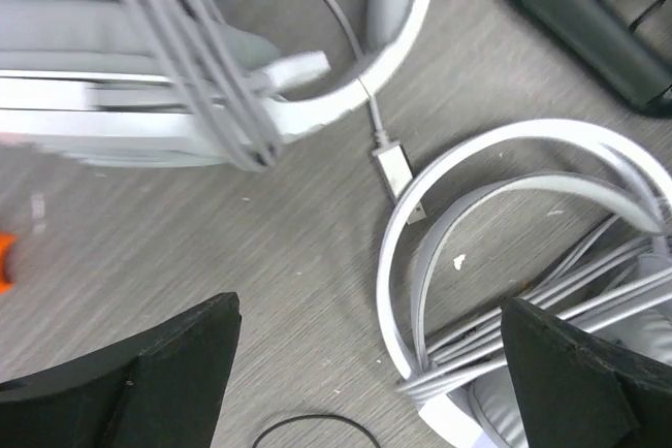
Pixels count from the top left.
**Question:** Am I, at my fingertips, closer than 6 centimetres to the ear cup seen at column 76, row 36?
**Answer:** no

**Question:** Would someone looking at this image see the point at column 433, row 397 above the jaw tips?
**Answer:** no

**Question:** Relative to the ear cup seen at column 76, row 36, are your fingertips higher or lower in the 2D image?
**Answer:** lower

